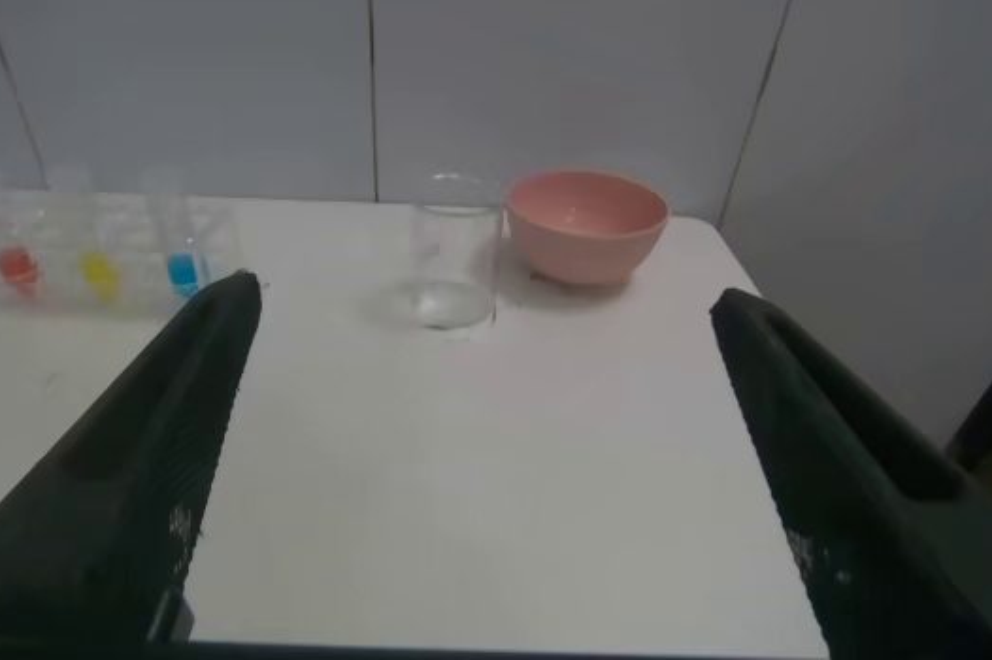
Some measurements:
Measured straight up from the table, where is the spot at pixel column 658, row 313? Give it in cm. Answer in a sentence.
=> Its height is 0.0 centimetres.
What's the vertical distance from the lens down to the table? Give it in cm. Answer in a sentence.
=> The camera is at 30.2 centimetres.
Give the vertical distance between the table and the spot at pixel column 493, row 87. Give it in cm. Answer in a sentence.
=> Its height is 13.4 centimetres.
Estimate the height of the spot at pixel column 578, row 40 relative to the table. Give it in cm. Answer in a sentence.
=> Its height is 18.2 centimetres.
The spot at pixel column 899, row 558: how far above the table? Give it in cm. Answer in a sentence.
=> Its height is 23.9 centimetres.
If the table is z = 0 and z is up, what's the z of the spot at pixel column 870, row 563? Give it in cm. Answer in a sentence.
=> It's 23.4 centimetres up.
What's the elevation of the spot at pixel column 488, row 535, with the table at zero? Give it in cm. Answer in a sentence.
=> Its height is 0.0 centimetres.
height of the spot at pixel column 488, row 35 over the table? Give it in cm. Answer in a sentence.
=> It's 18.4 centimetres up.
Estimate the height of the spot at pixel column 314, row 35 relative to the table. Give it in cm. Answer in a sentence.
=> Its height is 17.9 centimetres.
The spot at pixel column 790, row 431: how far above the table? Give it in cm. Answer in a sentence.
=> Its height is 23.5 centimetres.
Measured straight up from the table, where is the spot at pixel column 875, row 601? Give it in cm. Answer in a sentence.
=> Its height is 23.1 centimetres.
